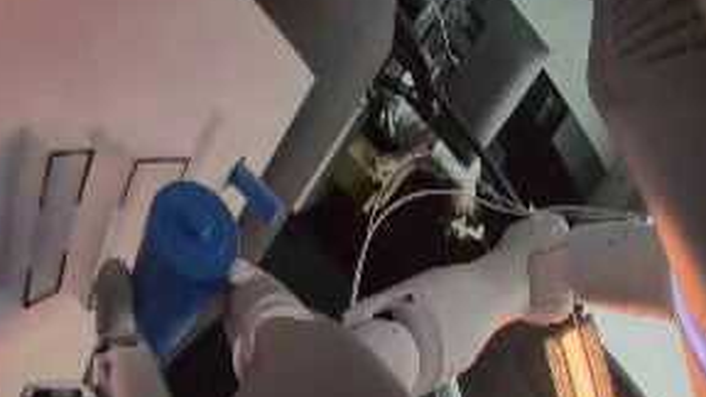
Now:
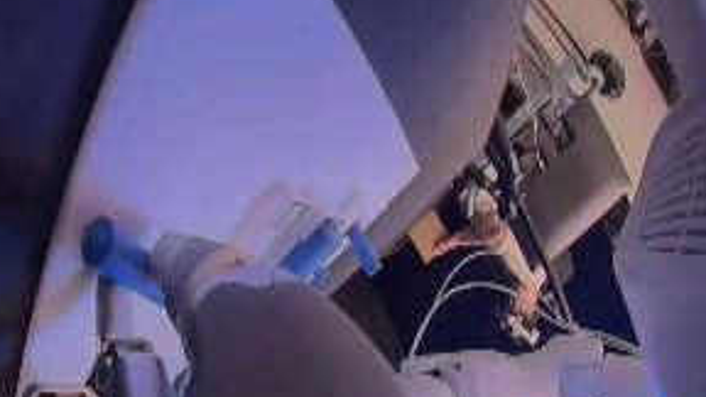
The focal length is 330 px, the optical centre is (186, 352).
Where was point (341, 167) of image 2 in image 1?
[165, 81]
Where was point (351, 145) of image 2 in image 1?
[164, 38]
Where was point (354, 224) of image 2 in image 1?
[239, 163]
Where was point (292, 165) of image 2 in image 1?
[39, 98]
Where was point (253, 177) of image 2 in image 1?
out of view
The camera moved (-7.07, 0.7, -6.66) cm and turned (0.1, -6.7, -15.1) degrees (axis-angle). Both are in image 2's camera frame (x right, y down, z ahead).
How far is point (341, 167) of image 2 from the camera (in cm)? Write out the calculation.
Same point in image 1: (165, 81)
Lens distortion: too large to triangulate
Depth: about 18.6 cm
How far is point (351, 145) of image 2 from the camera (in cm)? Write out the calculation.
Same point in image 1: (164, 38)
Lens distortion: too large to triangulate
Depth: about 17.0 cm
